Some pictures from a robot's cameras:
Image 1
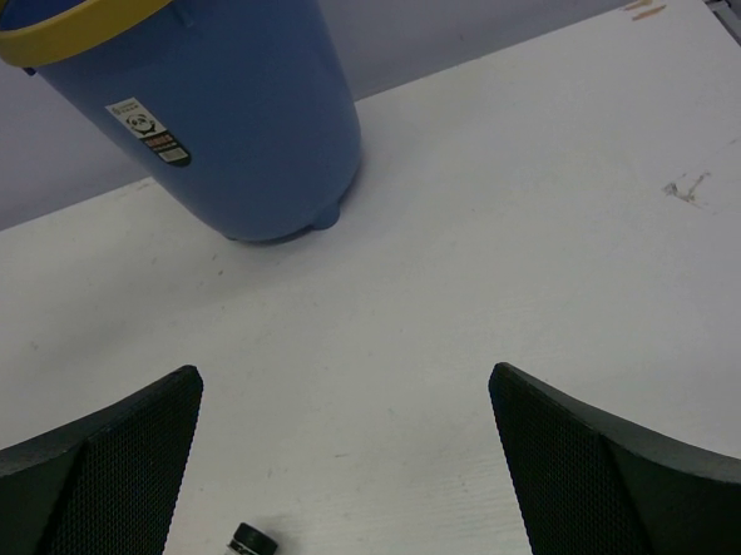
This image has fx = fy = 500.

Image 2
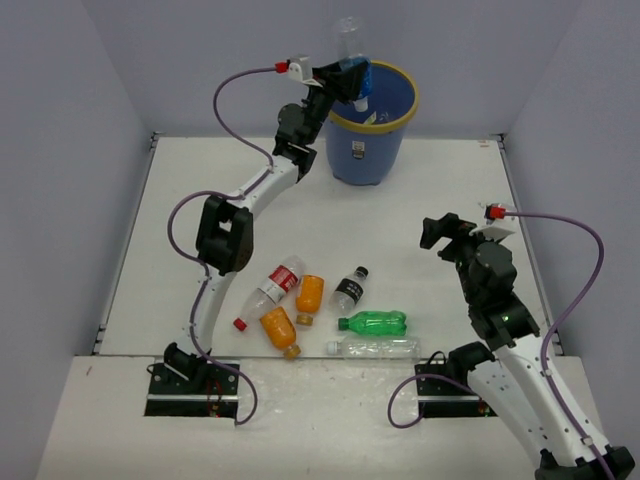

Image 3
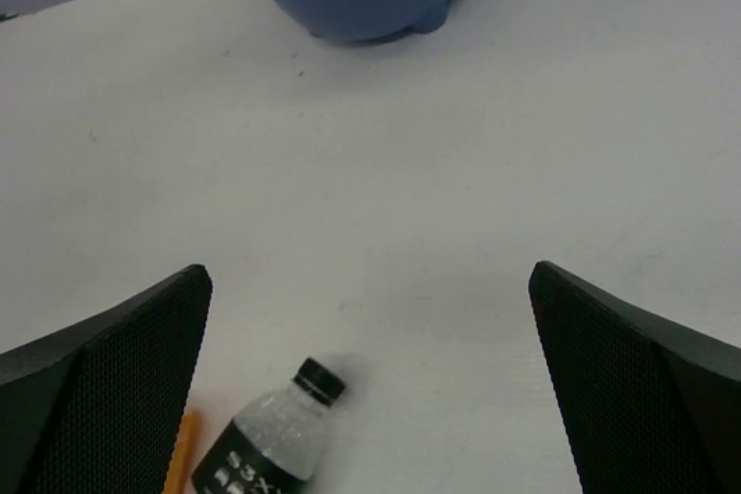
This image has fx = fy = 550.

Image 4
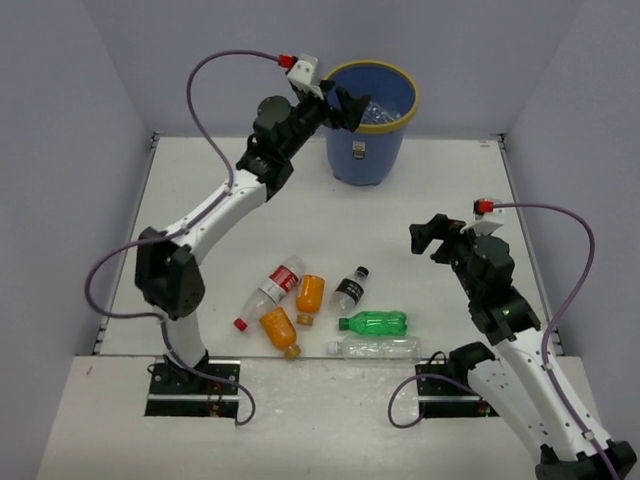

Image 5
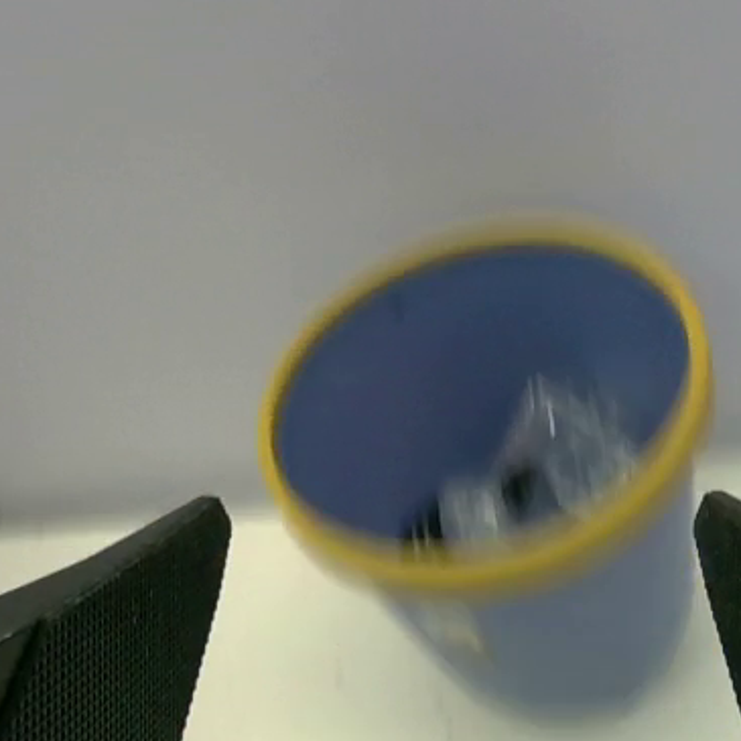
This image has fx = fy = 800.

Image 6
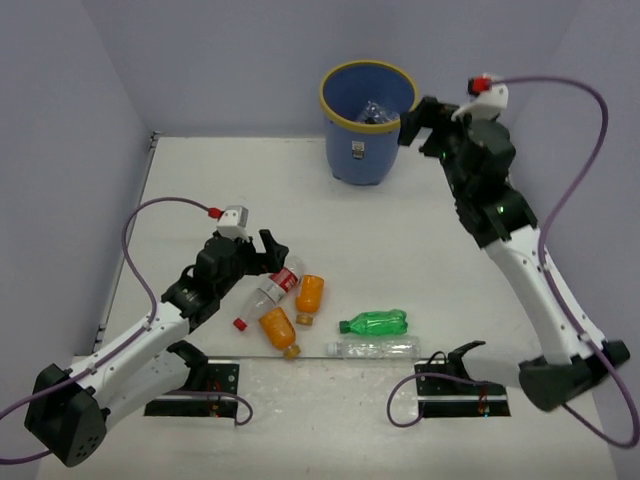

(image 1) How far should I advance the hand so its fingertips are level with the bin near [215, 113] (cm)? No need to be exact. I'd say 25 cm.
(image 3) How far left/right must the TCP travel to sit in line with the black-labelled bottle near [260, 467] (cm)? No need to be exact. Something like 7 cm left.
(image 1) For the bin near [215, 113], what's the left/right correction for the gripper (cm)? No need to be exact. Around 10 cm left.
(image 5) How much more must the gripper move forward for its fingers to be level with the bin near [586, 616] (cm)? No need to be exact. About 10 cm, forward only.
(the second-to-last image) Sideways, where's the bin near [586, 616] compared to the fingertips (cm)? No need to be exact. It's 6 cm right.
